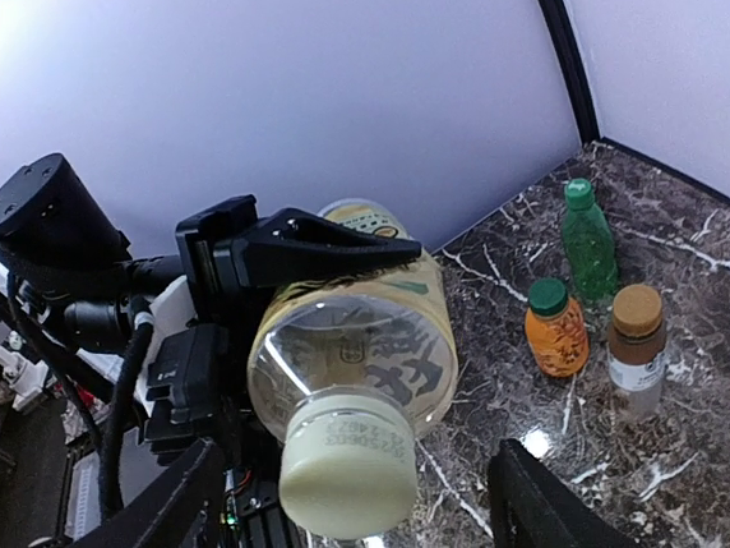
[request] i want the slim green bottle at x=588, y=242 where the orange juice bottle at x=554, y=321 is. how far left/right, up/down and forward/back in camera terms? [centimetres]
[reply] 5.9cm left, then 7.6cm down, then 3.8cm back.
[request] Is the end effector offset to the left relative to the golden-brown cap at x=637, y=304? Return a boolean.
[reply] True
[request] Hey, how would you shift the slim green bottle at x=588, y=242 so it ends up where the cream-white cap at x=347, y=487 is? Use the camera's left/right, up/down and forward/back. [centimetres]
[reply] 25.1cm left, then 5.2cm down, then 34.4cm back.
[request] Is it true that advancing the gripper 33cm would make its fingertips overshoot the golden-brown cap at x=637, y=304? Return a boolean.
[reply] True
